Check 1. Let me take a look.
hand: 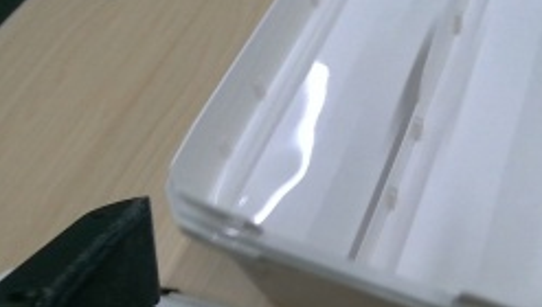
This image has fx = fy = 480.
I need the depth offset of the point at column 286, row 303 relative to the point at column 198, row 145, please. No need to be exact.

6 cm

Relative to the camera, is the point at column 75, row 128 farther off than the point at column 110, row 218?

yes

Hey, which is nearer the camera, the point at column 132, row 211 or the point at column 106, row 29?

the point at column 132, row 211

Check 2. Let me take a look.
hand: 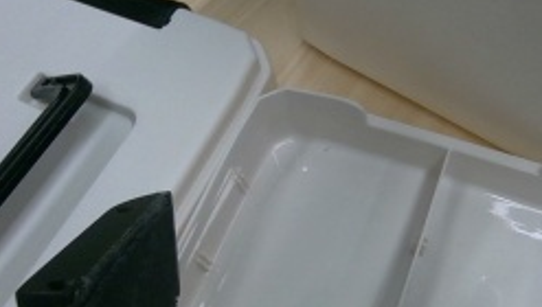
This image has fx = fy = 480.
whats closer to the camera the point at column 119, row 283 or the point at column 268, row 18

the point at column 119, row 283

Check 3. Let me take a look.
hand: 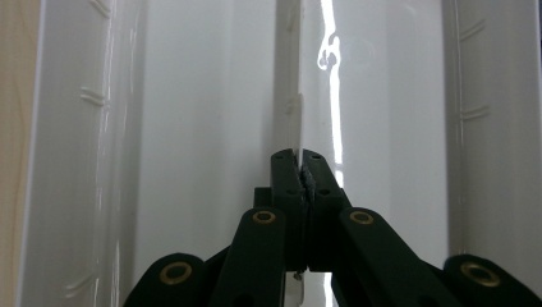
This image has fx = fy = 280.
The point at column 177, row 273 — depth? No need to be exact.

6 cm

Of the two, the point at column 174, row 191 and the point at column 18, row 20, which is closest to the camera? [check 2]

the point at column 174, row 191

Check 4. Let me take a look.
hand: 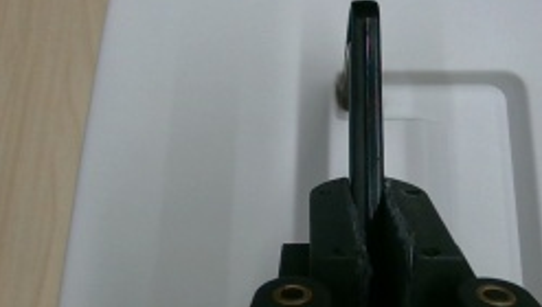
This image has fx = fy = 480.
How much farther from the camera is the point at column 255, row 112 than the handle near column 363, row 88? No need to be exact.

10 cm

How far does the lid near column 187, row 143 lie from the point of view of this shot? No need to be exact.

21 cm

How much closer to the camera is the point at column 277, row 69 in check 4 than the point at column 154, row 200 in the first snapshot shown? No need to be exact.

15 cm

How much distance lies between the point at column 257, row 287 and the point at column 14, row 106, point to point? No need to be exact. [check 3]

30 cm

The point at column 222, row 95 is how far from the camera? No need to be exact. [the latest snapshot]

22 cm

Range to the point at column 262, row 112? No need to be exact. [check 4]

21 cm

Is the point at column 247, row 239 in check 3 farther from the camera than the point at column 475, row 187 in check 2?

no

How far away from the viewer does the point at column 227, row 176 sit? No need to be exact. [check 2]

21 cm

